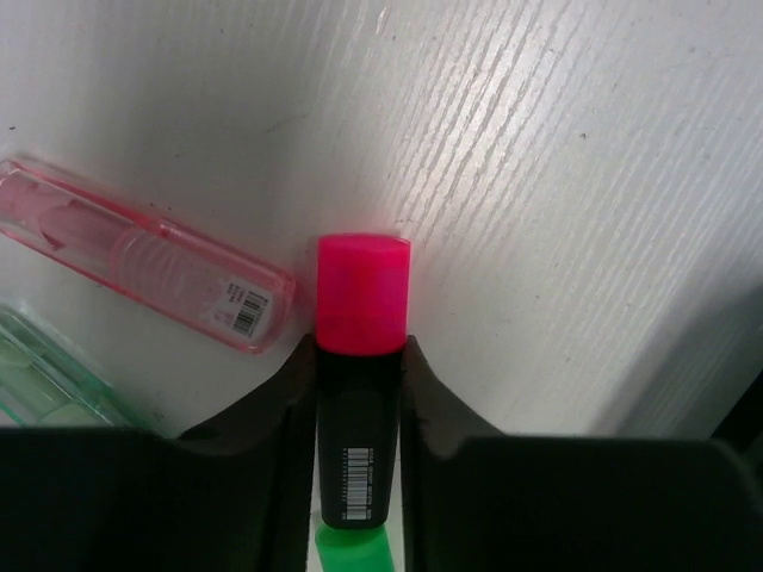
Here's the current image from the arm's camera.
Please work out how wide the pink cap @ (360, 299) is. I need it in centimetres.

roughly 2.6 centimetres

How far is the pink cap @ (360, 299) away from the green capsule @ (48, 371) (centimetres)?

roughly 9.8 centimetres

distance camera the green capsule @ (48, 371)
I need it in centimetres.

roughly 13.9 centimetres

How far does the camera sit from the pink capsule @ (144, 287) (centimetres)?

roughly 12.7 centimetres

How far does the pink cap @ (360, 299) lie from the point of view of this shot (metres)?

roughly 0.127 metres

